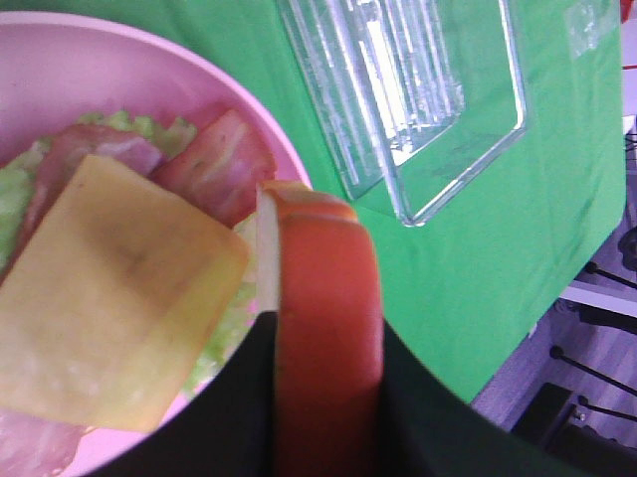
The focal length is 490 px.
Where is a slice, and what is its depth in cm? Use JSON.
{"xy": [115, 293], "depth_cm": 17.3}
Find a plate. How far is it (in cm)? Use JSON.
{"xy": [70, 65], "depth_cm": 17.4}
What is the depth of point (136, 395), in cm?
18.2
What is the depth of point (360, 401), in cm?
8.0
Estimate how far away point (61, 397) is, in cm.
16.7
